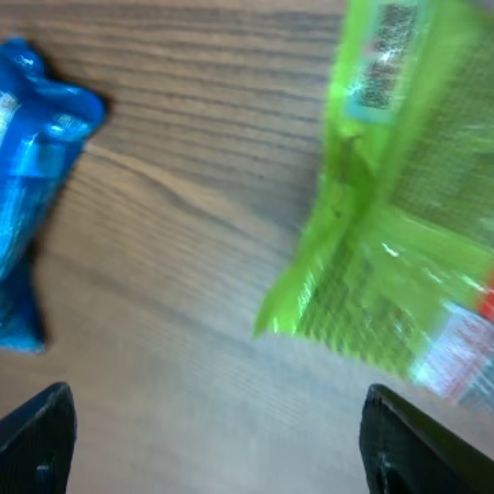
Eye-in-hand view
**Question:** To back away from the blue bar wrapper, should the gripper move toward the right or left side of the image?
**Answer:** right

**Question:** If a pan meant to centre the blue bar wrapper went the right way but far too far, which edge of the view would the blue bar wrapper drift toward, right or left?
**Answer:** right

